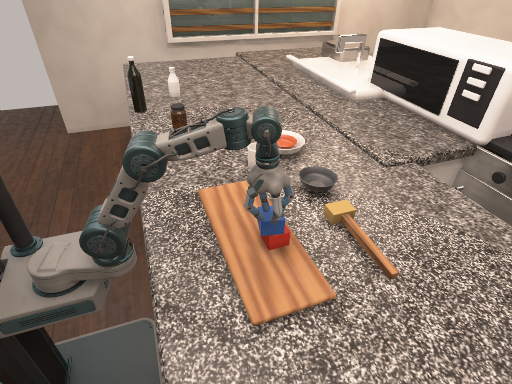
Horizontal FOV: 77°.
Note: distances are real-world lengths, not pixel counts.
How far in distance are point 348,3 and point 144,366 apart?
4.320 m

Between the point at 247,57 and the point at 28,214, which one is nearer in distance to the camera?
the point at 28,214

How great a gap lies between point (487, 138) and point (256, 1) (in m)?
2.922

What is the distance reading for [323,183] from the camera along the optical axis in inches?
50.83

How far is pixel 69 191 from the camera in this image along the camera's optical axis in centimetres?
274.7

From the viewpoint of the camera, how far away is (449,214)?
3.795 feet

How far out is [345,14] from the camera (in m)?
4.015

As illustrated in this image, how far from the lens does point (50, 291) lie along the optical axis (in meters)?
0.886

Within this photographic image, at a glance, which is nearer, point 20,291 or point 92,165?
point 20,291

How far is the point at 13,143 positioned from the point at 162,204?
3238mm

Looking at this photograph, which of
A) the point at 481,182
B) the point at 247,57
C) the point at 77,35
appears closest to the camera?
the point at 481,182

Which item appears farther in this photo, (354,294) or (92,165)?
(92,165)

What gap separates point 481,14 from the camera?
12.419 ft

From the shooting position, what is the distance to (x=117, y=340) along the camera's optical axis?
1422mm

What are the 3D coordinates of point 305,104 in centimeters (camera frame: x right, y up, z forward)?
(30.7, 54.2, 199.1)

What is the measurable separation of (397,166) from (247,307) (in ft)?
3.224

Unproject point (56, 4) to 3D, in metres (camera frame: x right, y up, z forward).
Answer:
(-1.861, 1.749, 2.998)

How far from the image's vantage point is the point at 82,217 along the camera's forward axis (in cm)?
247.5

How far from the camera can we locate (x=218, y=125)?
70.3 cm

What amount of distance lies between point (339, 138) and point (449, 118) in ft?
1.894

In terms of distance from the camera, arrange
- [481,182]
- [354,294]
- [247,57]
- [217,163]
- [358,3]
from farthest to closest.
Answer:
[358,3], [247,57], [481,182], [217,163], [354,294]

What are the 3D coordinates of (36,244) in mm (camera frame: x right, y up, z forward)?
(-710, -170, 1039)

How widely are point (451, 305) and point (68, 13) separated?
3.772 meters
